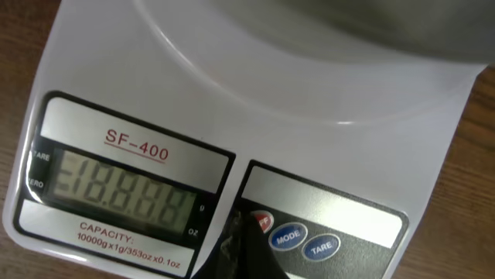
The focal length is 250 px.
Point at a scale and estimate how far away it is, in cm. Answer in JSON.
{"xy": [206, 112], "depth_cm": 9.0}
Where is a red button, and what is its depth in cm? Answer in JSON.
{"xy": [264, 216], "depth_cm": 9.7}
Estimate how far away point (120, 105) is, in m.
0.09
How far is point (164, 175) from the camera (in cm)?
9.3
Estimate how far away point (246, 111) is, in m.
0.09
